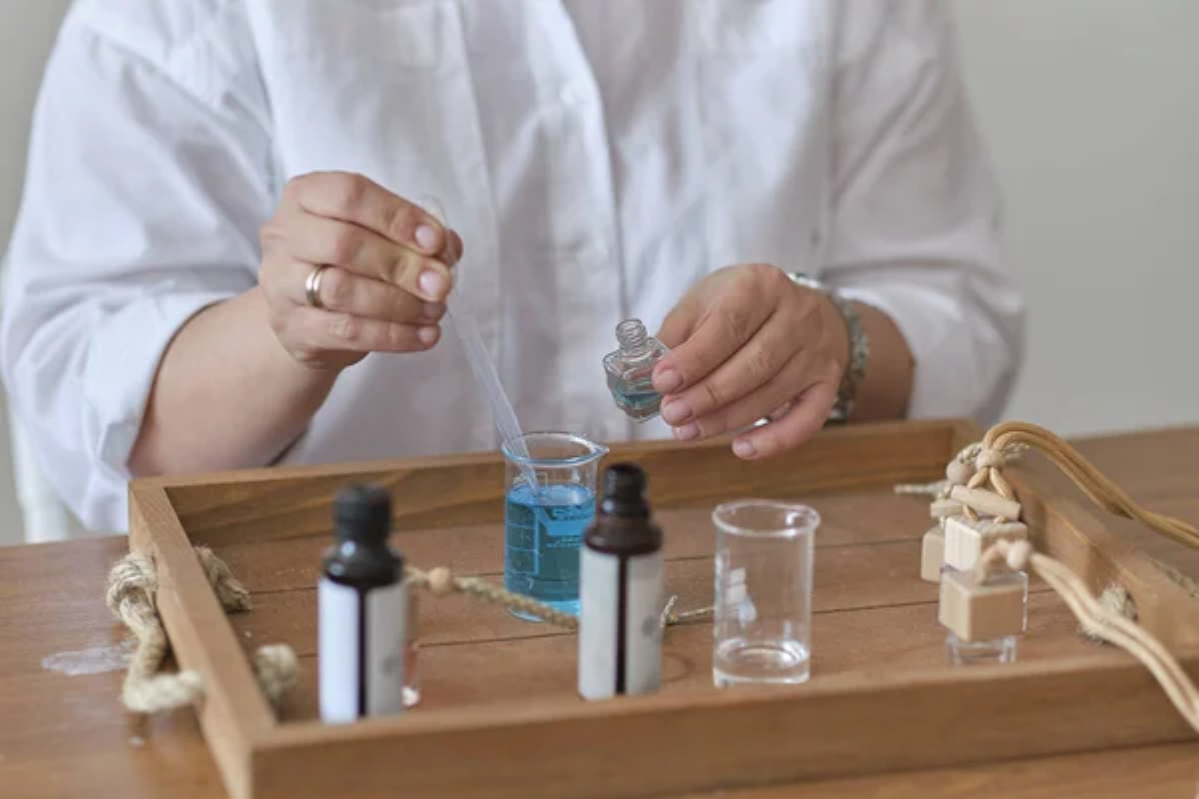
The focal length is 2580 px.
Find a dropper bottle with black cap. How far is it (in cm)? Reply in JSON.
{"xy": [362, 612], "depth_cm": 99.7}
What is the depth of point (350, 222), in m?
1.22
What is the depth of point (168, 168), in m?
1.45
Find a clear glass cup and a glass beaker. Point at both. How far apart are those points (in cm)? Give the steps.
Clear glass cup: pixel (762, 592), depth ≈ 110.9 cm
Glass beaker: pixel (548, 514), depth ≈ 118.1 cm
Offset in the image plane ≈ 9.8 cm
Depth offset = 118.1 − 110.9 = 7.2 cm
Distance = √(offset in the image plane² + depth offset²) = √(9.8² + 7.2²) = 12.2 cm
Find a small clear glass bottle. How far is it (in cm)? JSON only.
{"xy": [634, 370], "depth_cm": 125.2}
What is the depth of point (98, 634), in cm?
118.4
